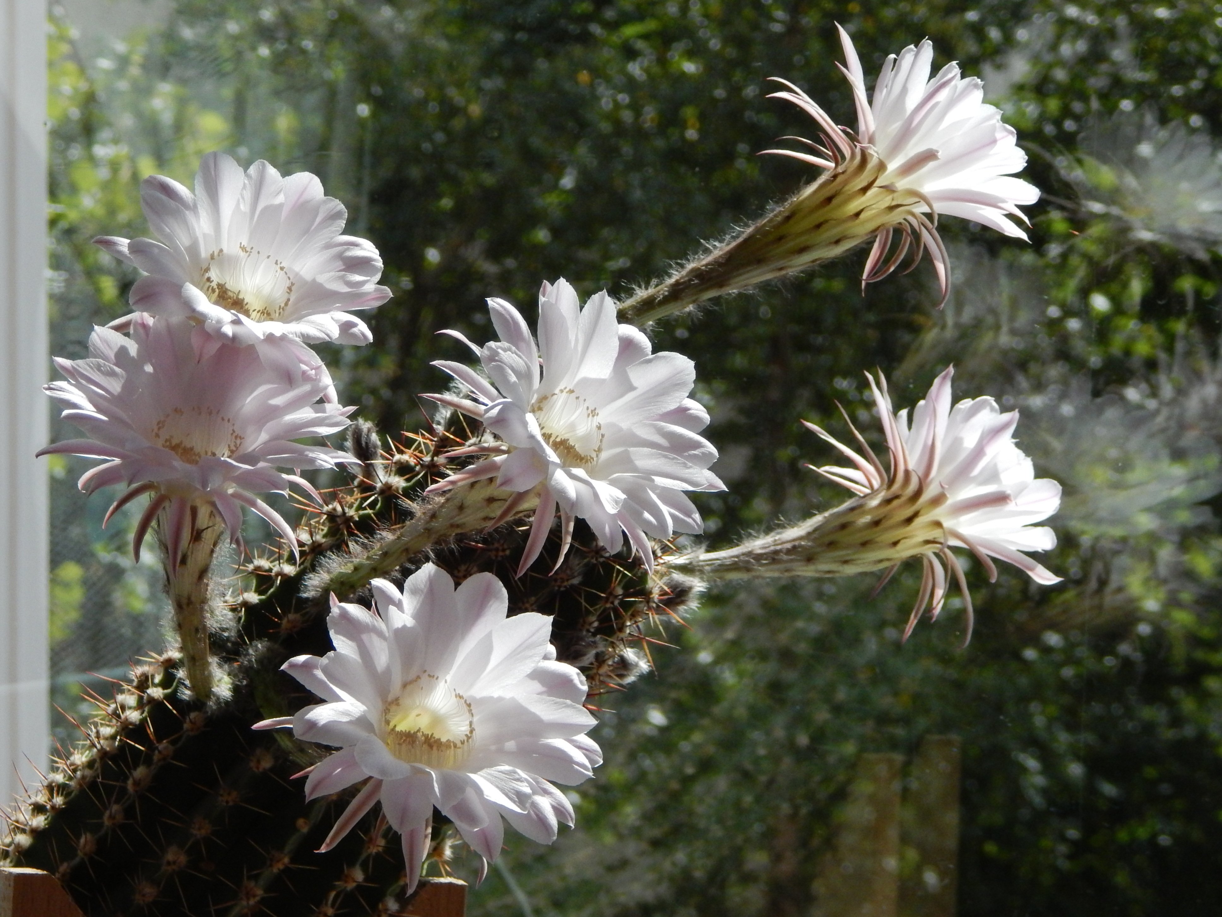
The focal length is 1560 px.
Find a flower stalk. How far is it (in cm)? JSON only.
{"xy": [788, 237], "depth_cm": 51.6}
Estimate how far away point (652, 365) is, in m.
0.472
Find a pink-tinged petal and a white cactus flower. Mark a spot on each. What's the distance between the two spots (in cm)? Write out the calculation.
Pink-tinged petal: pixel (510, 653), depth ≈ 46.3 cm
White cactus flower: pixel (444, 716), depth ≈ 46.9 cm
Offset across the image ≈ 2.8 cm
Depth offset = 46.9 - 46.3 = 0.6 cm
Distance = √(offset across the image² + depth offset²) = √(2.8² + 0.6²) = 2.9 cm
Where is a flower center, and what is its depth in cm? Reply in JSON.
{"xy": [429, 724], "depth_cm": 47.1}
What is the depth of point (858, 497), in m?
0.543
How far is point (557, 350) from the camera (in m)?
0.462
